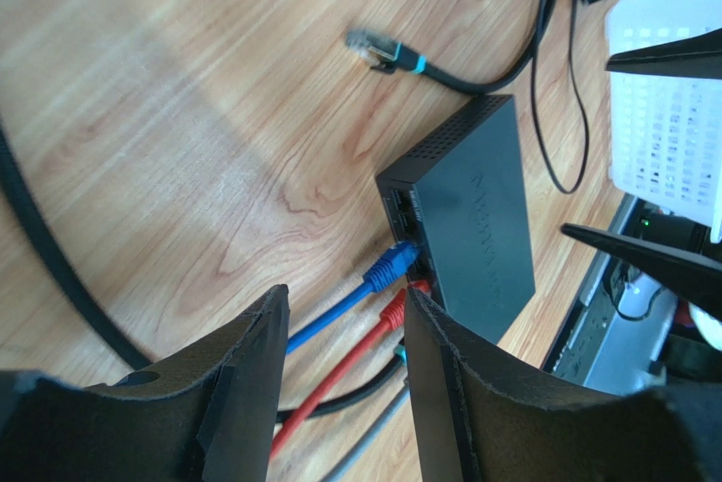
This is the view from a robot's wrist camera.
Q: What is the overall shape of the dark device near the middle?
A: It is a flat rectangular box.
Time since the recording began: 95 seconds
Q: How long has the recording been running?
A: 95 seconds
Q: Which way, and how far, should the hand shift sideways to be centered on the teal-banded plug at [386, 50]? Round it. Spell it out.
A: right by two centimetres
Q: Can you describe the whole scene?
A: A dark network box sits on a light wood-grain surface with blue, red and black cables plugged into it. A loose cable end lies near the top, and a white basket with holes is at the upper right. Black gripper fingers reach in from the bottom and right edges.
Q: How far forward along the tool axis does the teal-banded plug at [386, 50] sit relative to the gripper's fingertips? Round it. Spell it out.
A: twelve centimetres
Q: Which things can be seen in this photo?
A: network switch, network cables, white basket, black gripper fingers, wooden surface
